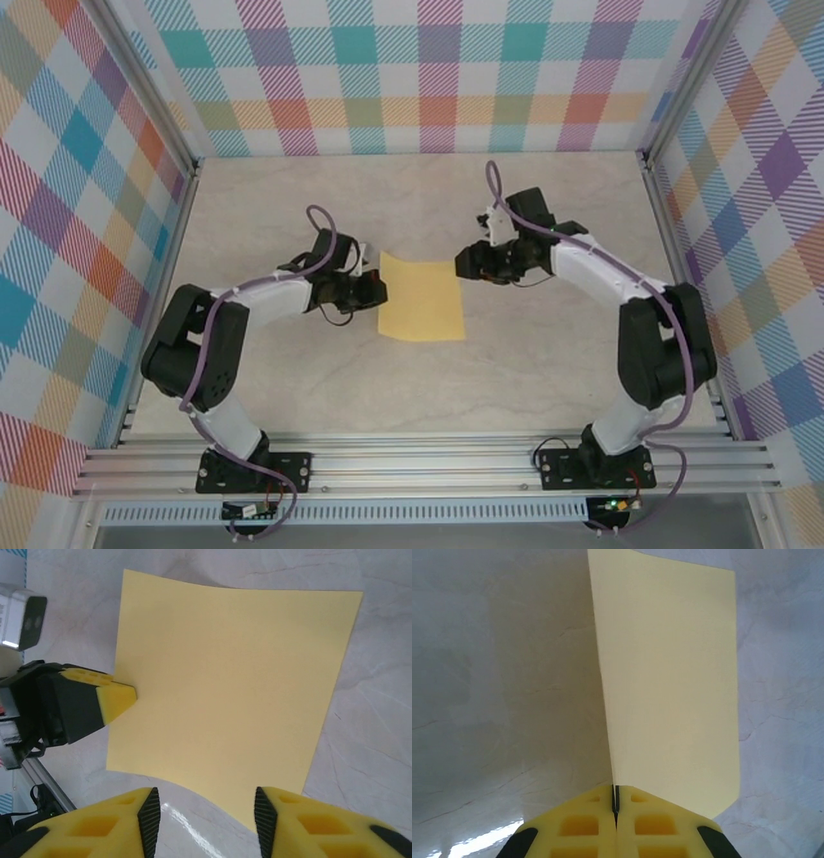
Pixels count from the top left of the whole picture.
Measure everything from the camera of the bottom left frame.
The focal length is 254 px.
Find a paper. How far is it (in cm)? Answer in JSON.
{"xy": [232, 677], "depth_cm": 21.6}
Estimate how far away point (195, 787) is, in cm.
25.2
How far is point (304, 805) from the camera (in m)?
0.072
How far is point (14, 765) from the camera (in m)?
0.187
